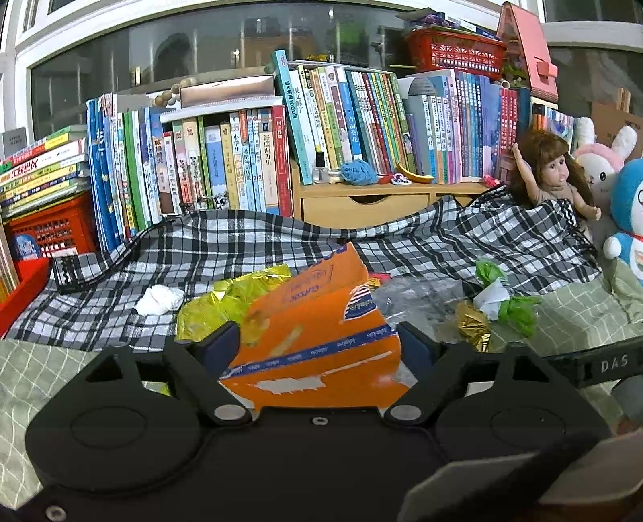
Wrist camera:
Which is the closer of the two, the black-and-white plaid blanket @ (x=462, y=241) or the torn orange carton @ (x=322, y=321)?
the torn orange carton
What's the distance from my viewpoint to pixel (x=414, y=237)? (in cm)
51.7 cm
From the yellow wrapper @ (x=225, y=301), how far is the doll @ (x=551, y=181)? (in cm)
58.5 cm
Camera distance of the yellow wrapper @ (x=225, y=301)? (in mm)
286 mm
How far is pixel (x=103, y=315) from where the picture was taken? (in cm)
32.0 cm
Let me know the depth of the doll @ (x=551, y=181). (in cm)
43.6 cm
